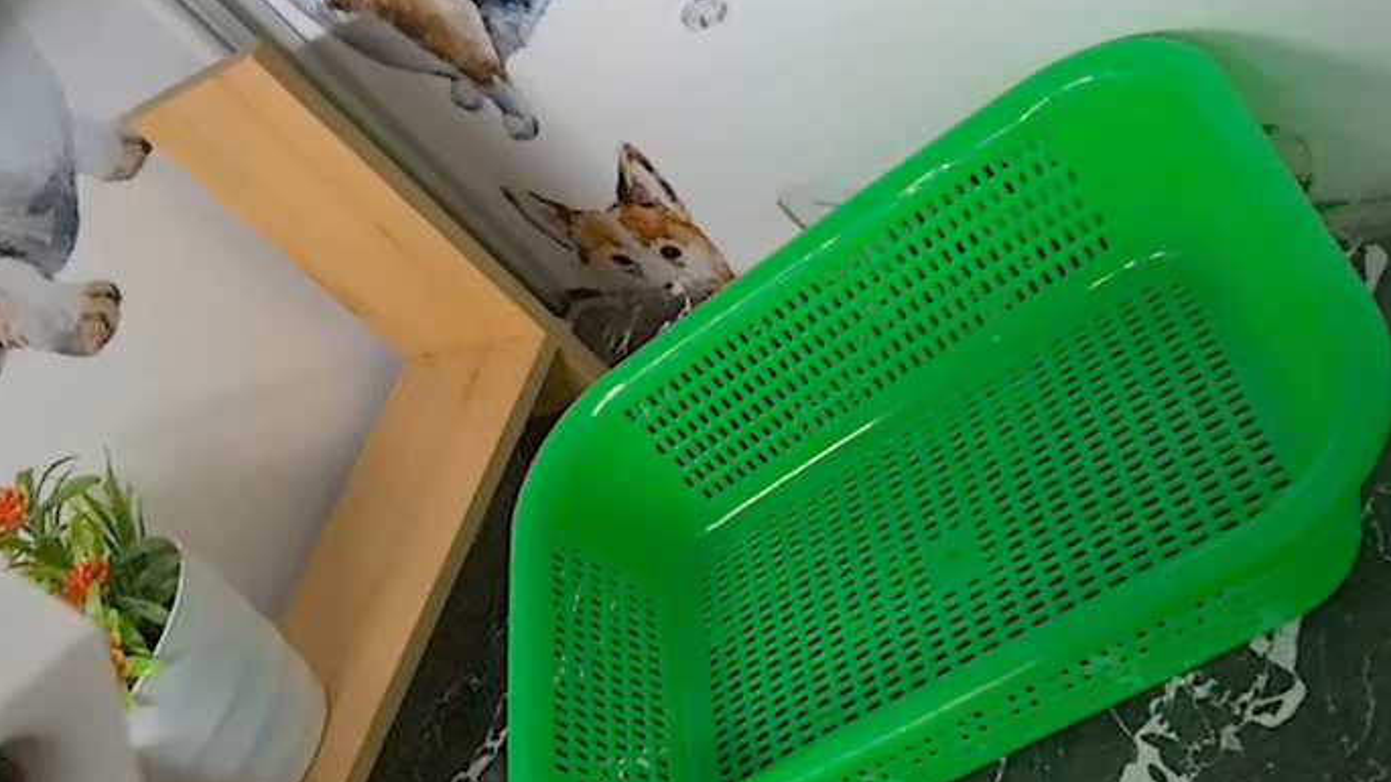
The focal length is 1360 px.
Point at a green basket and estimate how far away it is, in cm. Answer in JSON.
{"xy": [987, 462], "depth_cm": 64.3}
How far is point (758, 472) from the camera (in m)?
0.725
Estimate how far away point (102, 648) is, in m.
0.111
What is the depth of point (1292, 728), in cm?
49.1
